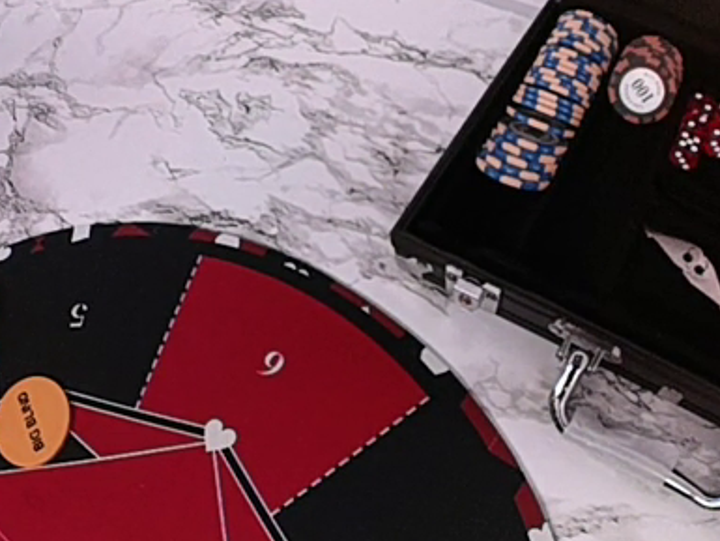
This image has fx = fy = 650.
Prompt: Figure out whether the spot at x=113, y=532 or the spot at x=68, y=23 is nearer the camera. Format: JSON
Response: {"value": "spot at x=113, y=532"}

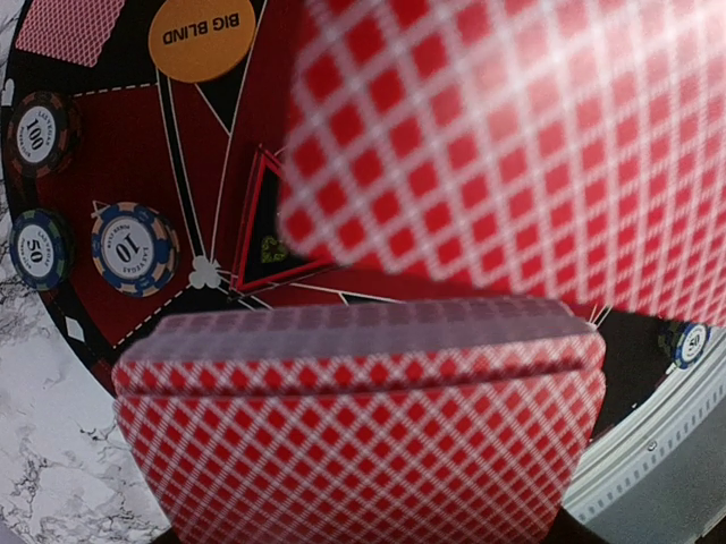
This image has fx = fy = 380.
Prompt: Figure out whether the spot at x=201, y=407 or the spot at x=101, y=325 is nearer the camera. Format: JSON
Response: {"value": "spot at x=201, y=407"}

